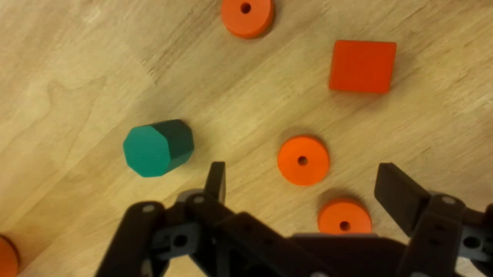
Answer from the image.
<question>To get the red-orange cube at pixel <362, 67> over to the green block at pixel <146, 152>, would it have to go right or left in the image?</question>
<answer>Left</answer>
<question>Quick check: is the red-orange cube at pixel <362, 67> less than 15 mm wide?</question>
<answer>No</answer>
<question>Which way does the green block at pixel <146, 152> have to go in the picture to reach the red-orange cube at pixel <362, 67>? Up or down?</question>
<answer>Up</answer>
